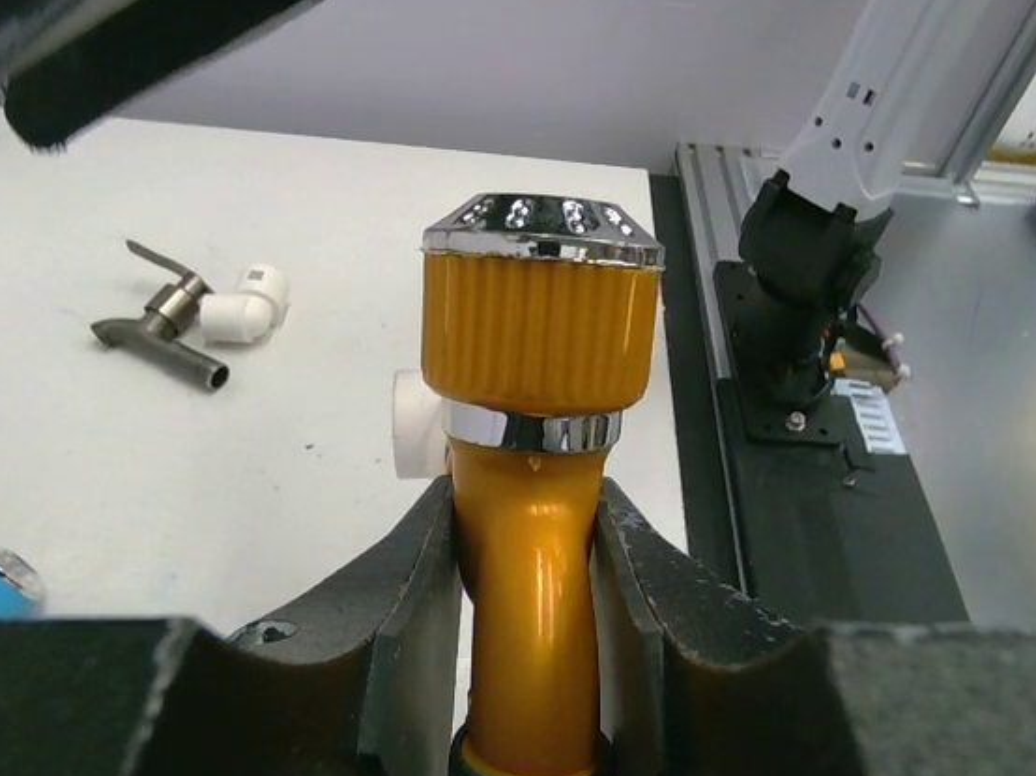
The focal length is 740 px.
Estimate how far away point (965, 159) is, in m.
0.75
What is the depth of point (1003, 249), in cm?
70.7
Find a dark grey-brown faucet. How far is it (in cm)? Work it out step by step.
Pixel: (150, 335)
Endpoints: (153, 362), (193, 271)
Apparent size = √((193 − 153)² + (362 − 271)²) = 99 px
Physical size ≈ 7.4 cm
Distance = focal length × physical size ÷ apparent size = 740 × 7.4 ÷ 99 = 55.3 cm
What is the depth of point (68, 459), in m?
0.46
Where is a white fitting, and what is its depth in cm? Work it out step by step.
Pixel: (238, 316)
Endpoints: (204, 337), (286, 282)
Apparent size = √((286 − 204)² + (337 − 282)²) = 99 px
Physical size ≈ 7.1 cm
Distance = focal length × physical size ÷ apparent size = 740 × 7.1 ÷ 99 = 53.1 cm
